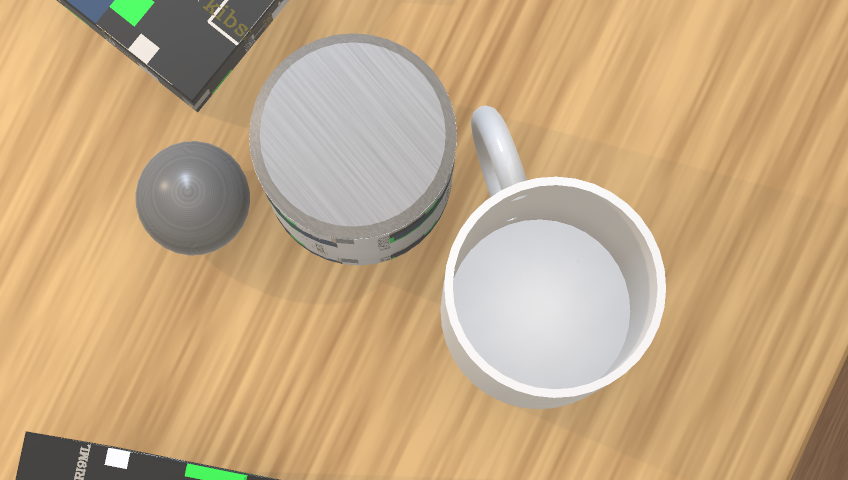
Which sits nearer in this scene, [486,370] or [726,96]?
[486,370]

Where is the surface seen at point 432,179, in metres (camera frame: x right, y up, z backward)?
(0.003, 0.021, -0.889)

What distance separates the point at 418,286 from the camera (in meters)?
0.995

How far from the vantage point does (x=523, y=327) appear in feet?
3.247

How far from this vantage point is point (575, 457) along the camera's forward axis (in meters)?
0.988

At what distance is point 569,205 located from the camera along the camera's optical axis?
3.072ft

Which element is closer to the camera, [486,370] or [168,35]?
[486,370]

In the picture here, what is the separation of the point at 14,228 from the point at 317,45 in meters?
0.173

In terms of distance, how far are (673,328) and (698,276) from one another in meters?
0.023

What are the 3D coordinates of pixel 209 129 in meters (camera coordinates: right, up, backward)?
(-0.086, 0.044, -1.001)

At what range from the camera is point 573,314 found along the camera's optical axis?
3.249 ft

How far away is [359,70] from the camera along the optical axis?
0.892m

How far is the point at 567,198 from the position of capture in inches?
36.17

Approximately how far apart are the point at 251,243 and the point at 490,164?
104 mm

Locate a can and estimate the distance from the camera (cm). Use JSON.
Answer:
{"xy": [354, 147], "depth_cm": 89.0}

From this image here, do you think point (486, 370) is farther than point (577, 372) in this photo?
No

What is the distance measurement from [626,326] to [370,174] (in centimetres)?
15.3

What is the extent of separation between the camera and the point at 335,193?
2.913ft
